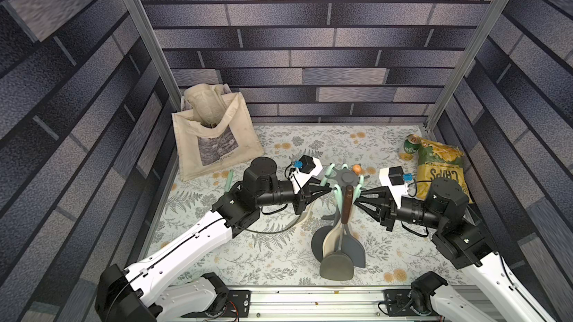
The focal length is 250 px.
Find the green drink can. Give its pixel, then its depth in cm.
(412, 141), 102.2 cm
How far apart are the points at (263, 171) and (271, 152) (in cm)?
60.9
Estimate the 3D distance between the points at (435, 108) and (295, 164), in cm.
94.1
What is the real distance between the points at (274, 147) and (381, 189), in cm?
63.7
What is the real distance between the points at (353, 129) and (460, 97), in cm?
46.1
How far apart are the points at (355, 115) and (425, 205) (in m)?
0.76
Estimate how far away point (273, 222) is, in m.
0.92
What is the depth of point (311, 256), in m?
0.85
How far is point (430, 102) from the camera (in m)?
1.18
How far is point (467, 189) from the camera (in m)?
0.97
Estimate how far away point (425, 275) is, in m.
0.69
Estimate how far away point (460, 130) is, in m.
1.05
